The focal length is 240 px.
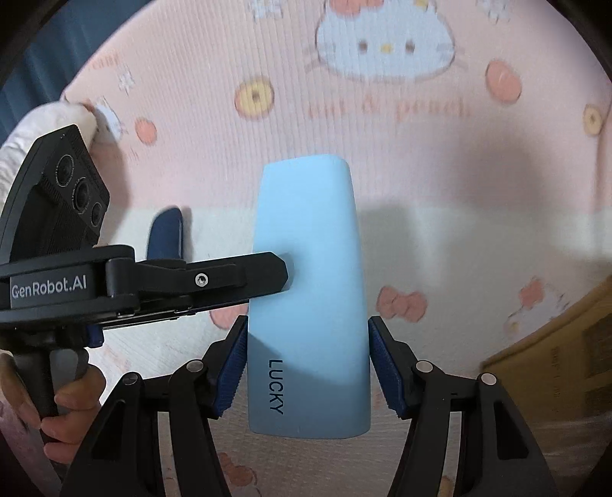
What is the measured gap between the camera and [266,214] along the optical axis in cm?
13.2

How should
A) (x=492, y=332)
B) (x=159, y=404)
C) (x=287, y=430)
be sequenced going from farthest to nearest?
(x=492, y=332)
(x=287, y=430)
(x=159, y=404)

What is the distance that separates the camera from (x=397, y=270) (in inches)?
11.13

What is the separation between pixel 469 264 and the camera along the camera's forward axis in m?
0.246

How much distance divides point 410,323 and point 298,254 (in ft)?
0.641

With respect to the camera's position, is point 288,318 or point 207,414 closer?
point 207,414

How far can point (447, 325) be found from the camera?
0.225m

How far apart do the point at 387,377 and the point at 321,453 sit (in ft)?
0.712

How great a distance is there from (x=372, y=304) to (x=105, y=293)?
0.268m

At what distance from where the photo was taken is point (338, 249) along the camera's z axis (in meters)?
0.117

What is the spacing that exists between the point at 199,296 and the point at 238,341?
0.087ft

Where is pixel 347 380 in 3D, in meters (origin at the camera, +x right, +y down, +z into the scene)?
(0.019, 0.056, 0.093)

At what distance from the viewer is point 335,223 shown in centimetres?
12.2

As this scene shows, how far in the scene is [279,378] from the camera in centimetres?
9.7

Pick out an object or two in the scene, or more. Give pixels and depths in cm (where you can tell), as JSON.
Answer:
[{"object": "cardboard box", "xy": [565, 363]}, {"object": "light blue case", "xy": [308, 294], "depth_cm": 11.0}, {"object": "pink cartoon-print blanket", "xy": [420, 152]}]

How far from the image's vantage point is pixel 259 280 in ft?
0.342

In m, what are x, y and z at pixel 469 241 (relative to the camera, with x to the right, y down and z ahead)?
(0.218, -0.017, 0.258)

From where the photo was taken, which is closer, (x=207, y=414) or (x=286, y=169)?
(x=207, y=414)
